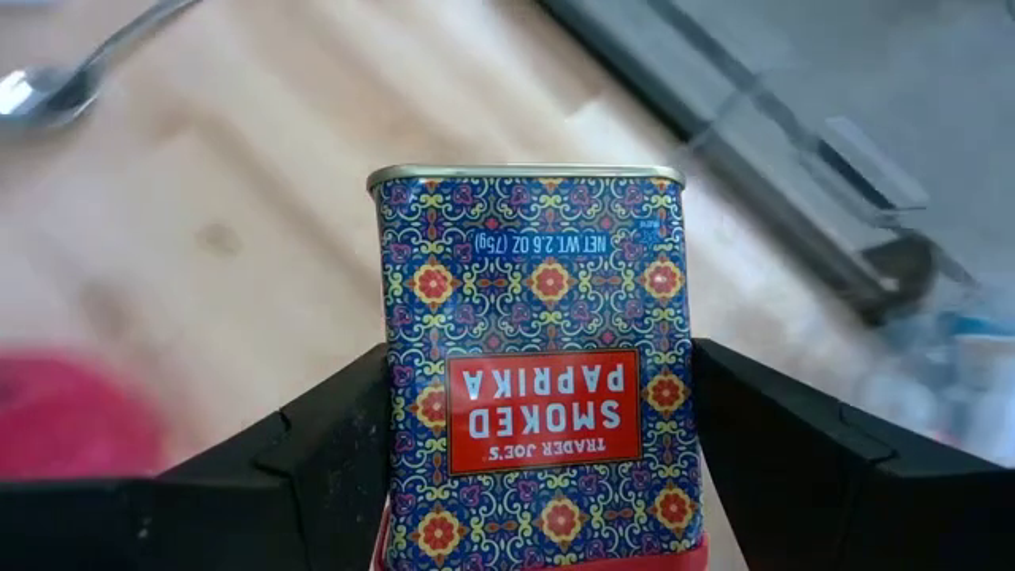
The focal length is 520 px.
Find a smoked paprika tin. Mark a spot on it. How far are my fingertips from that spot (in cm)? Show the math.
Where the fingertips would meet: pixel (555, 369), depth ≈ 10.9 cm
Smoked paprika tin: pixel (547, 465), depth ≈ 9.1 cm
Ahead = object depth - fingertip depth = 9.1 - 10.9 = -1.8 cm
Right of the fingertips ≈ -0.3 cm
Down from the fingertips ≈ 1.4 cm
Total distance = sqrt(ahead^2 + right^2 + down^2) = sqrt((-1.8)^2 + (-0.3)^2 + 1.4^2) = 2.3 cm
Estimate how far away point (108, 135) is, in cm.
30.1
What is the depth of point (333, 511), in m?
0.07
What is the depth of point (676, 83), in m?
0.38
